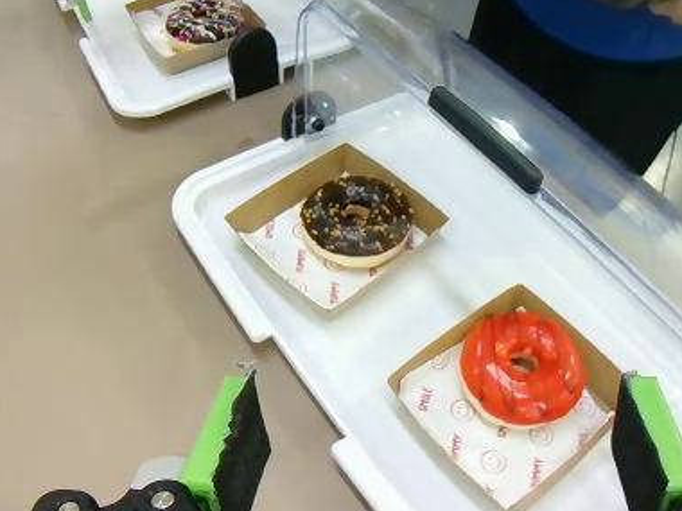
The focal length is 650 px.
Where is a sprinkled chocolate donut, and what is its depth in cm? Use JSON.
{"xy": [356, 216], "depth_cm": 54.5}
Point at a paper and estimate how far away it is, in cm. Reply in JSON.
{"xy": [507, 461], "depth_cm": 43.4}
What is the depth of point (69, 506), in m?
0.087
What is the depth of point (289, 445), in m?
0.432
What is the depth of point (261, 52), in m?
0.653
